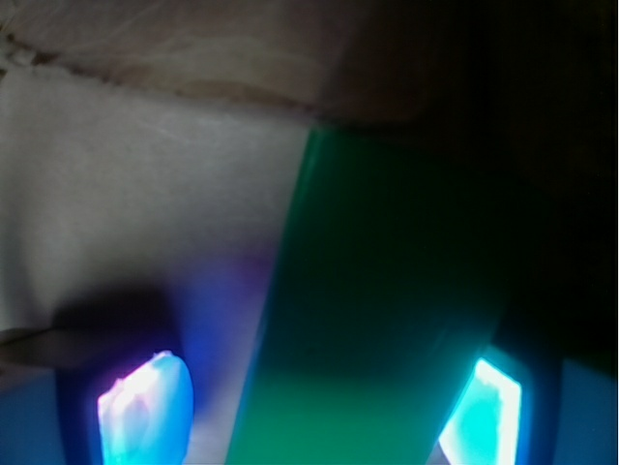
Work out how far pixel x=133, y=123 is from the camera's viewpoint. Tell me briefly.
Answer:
Close to 4.1 cm.
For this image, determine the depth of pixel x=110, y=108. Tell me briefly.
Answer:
The depth is 4.1 cm.
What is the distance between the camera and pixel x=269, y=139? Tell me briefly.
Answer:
Looks like 4.2 cm.
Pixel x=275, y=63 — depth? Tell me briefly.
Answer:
It's roughly 4.0 cm from the lens.
